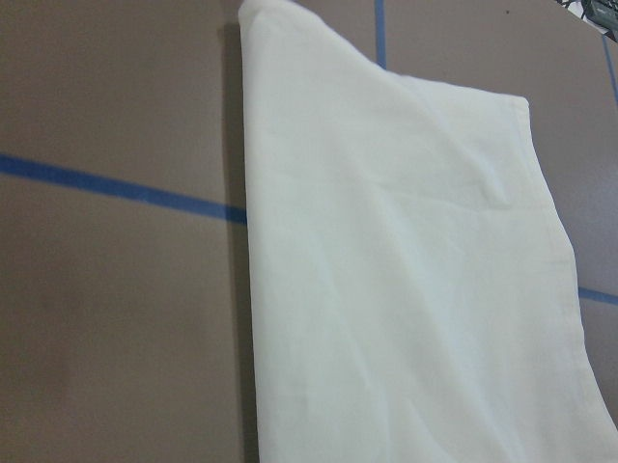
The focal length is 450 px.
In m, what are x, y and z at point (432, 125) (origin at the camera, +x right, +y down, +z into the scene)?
(0.104, -0.092, 0.380)

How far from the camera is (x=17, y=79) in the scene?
22.5 cm

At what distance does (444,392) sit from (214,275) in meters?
0.17

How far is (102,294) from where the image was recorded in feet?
0.71

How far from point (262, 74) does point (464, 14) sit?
27.9 cm

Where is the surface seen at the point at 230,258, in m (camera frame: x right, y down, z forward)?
(-0.045, 0.014, 0.254)

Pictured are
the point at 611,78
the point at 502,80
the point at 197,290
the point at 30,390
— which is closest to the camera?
the point at 30,390

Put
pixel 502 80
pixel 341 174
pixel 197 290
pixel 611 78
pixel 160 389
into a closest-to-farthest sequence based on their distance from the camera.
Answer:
pixel 160 389, pixel 197 290, pixel 341 174, pixel 502 80, pixel 611 78

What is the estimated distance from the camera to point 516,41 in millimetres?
497

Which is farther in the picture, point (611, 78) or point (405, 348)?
point (611, 78)

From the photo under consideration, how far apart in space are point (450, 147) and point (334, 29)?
0.14m

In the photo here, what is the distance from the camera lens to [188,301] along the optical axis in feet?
0.77

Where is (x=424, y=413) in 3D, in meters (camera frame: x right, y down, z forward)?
(0.071, 0.111, 0.277)

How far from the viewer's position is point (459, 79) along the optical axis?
0.42m

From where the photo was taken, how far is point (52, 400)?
7.66 inches

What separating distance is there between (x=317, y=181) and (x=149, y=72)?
4.68 inches

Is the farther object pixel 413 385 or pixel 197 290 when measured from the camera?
pixel 413 385

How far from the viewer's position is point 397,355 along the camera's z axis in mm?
281

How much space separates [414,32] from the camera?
40.8 centimetres

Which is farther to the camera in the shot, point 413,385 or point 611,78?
point 611,78

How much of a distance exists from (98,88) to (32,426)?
171 mm

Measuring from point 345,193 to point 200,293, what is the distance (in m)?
0.12

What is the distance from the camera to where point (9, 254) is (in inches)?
7.96
